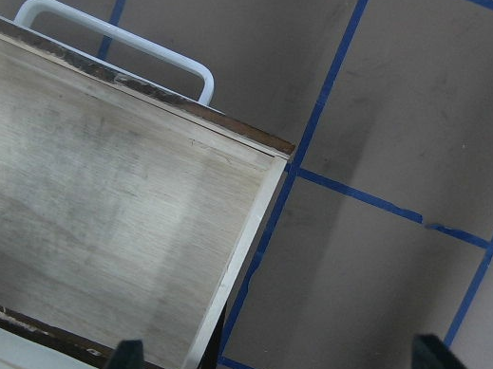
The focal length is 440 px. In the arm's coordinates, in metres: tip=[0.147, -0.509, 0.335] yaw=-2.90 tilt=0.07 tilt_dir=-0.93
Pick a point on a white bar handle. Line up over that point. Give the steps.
White bar handle: at (36, 5)
Spot straight below the gripper: (263, 224)
Error right in the picture ≈ -0.176 m
Error up in the picture ≈ 0.196 m
Picture right, in the arm's axes = (cos(yaw), sin(yaw)) = (cos(-2.90), sin(-2.90)) = (-0.971, -0.239)
Picture up, in the arm's axes = (-sin(yaw), cos(yaw)) = (0.239, -0.971)
Move = error right · picture right + error up · picture up = -0.176 · (-0.971, -0.239) + 0.196 · (0.239, -0.971) = (0.218, -0.148) m
Target = tip + move = (0.147, -0.509) + (0.218, -0.148) = (0.365, -0.657) m
Distance to move = √(0.218² + (-0.148)²) = 0.263 m
Lined up before the move (within 0.02 m)? 0.263 ≥ 0.02, so no
